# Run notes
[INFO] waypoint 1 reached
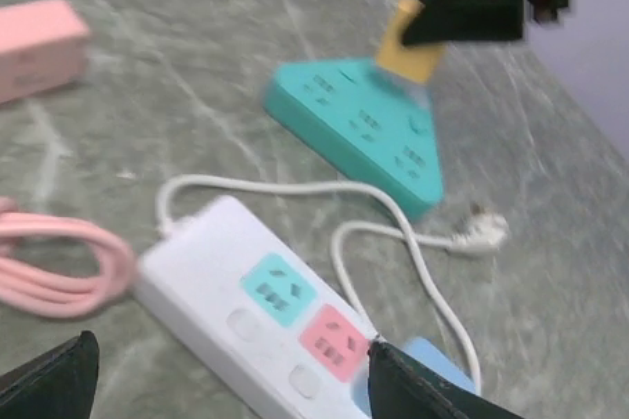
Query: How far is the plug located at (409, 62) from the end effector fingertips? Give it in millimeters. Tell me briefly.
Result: Around 310 mm, I'd say.
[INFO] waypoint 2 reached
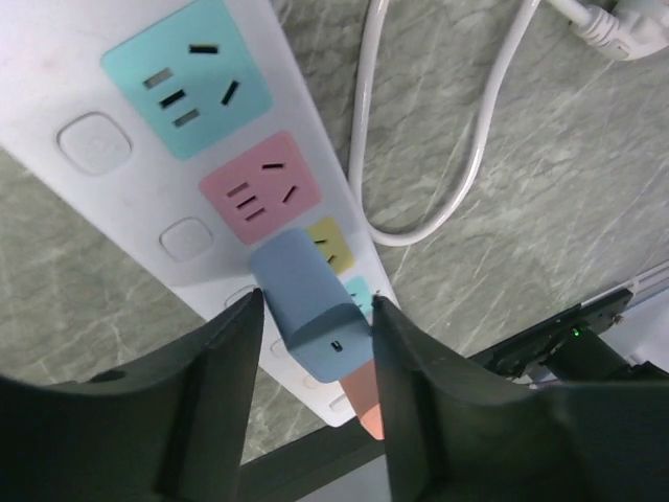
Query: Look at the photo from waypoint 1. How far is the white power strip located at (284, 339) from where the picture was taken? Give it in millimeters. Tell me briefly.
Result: It's roughly 278 mm from the lens.
